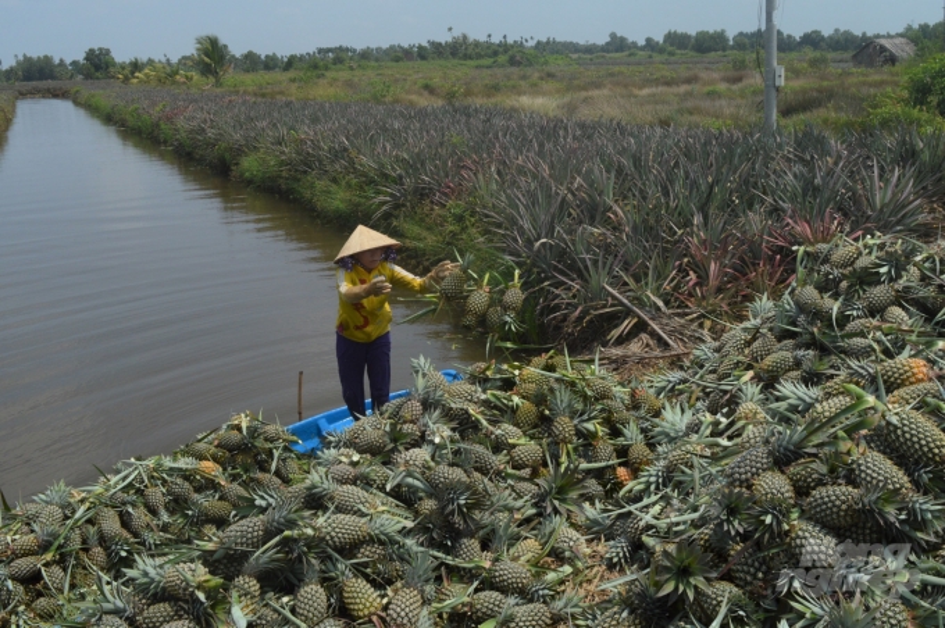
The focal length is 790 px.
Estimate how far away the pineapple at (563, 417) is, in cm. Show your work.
Endpoints: (561, 384), (561, 443)
Physical size ~ 26.4 cm
Size in pixels = 443 - 384 = 59 px
Depth = focal length * physical size / size in pixels = 790 * 26.4 / 59 = 353.5 cm
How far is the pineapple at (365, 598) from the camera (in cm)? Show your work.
Endpoints: (360, 577), (360, 620)
Physical size ~ 14.2 cm
Size in pixels = 620 - 577 = 43 px
Depth = focal length * physical size / size in pixels = 790 * 14.2 / 43 = 260.9 cm
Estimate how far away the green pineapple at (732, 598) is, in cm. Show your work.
Endpoints: (691, 609), (757, 609)
Physical size ~ 18.9 cm
Size in pixels = 757 - 691 = 66 px
Depth = focal length * physical size / size in pixels = 790 * 18.9 / 66 = 226.2 cm
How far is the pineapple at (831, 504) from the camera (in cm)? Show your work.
Endpoints: (803, 507), (858, 507)
Physical size ~ 16.0 cm
Size in pixels = 858 - 803 = 55 px
Depth = focal length * physical size / size in pixels = 790 * 16.0 / 55 = 229.8 cm
